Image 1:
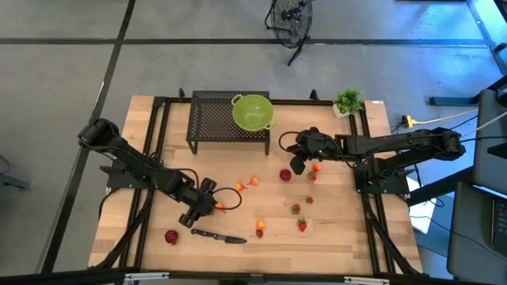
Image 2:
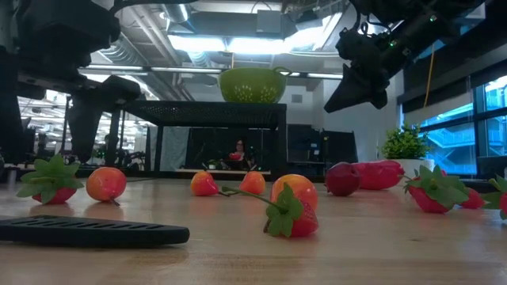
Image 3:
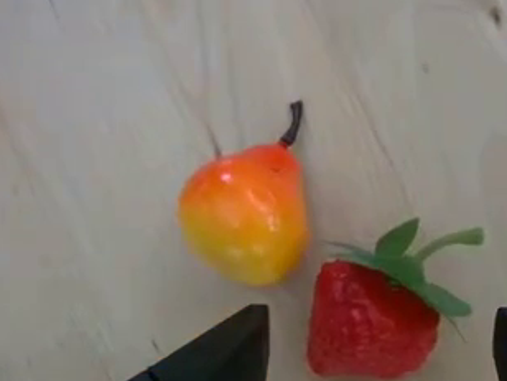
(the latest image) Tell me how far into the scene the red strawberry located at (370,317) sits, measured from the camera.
114 millimetres

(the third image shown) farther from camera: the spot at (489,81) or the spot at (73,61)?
the spot at (73,61)

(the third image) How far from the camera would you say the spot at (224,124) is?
154 millimetres

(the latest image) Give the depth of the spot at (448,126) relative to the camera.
142 millimetres

